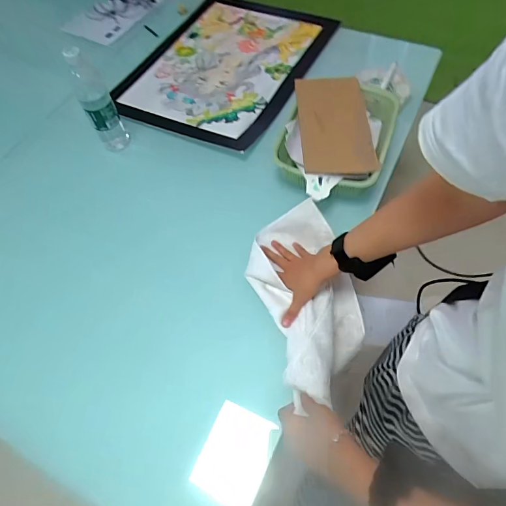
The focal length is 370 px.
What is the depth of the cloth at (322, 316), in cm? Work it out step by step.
Endpoints: (264, 228), (331, 407)
Physical size ≈ 32.4 cm
Apparent size = √((331 − 264)² + (407 − 228)²) = 191 px
Depth = focal length × physical size ÷ apparent size = 370 × 32.4 ÷ 191 = 62.8 cm
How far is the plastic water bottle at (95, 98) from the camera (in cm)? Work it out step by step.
Endpoints: (69, 47), (120, 151)
Physical size ≈ 26.5 cm
Apparent size = √((120 − 69)² + (151 − 47)²) = 116 px
Depth = focal length × physical size ÷ apparent size = 370 × 26.5 ÷ 116 = 84.5 cm
